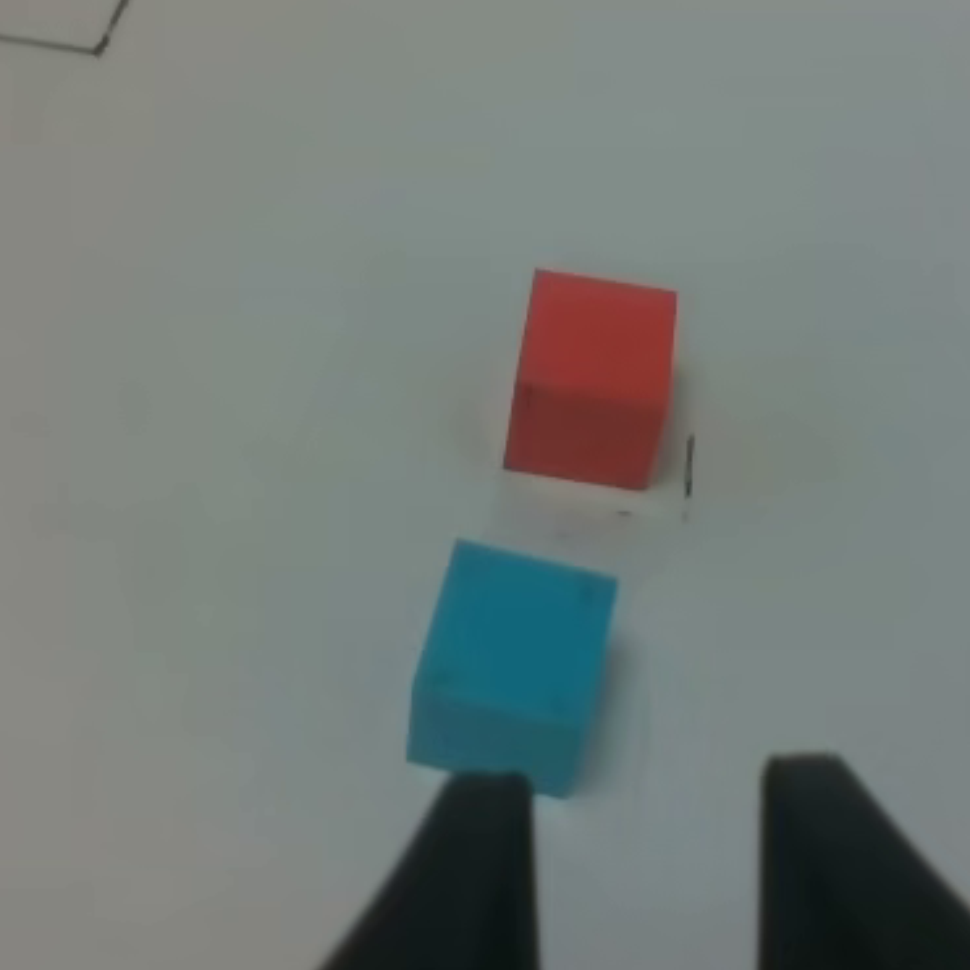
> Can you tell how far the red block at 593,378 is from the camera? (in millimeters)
406 millimeters
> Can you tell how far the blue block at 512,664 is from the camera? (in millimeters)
358 millimeters
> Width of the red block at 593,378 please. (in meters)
0.039 meters
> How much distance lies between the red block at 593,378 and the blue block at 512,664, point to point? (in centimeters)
8.4 centimeters
